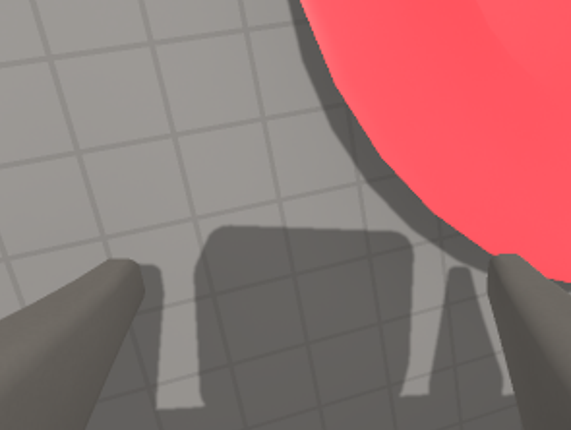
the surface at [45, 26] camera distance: 10.2 cm
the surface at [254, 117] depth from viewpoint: 11.2 cm
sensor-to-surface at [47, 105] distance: 10.7 cm
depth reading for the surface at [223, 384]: 13.1 cm
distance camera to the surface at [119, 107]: 10.8 cm
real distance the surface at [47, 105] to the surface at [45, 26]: 1.5 cm
